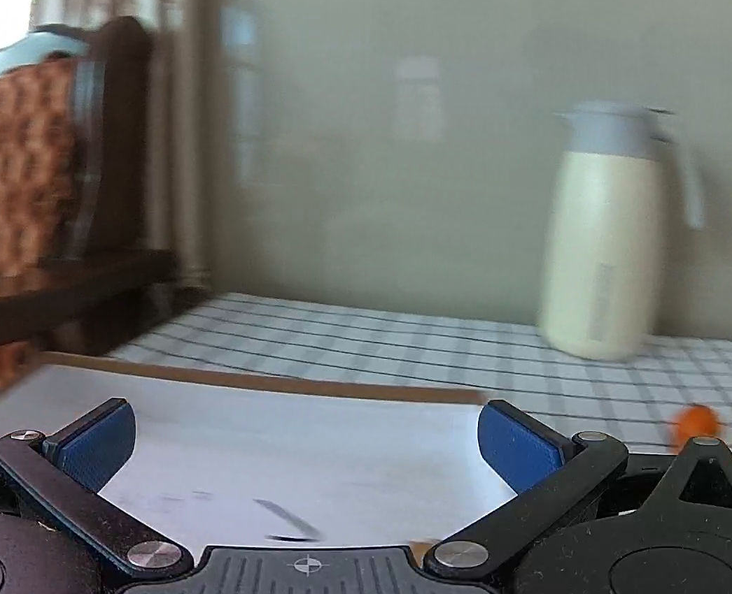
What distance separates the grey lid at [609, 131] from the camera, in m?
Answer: about 0.484m
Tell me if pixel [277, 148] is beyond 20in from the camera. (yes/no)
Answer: yes
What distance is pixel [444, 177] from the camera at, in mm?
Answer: about 664mm
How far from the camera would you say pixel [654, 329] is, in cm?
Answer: about 63.1cm
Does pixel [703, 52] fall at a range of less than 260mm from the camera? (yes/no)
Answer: no
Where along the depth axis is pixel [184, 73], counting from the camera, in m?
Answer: about 0.669m
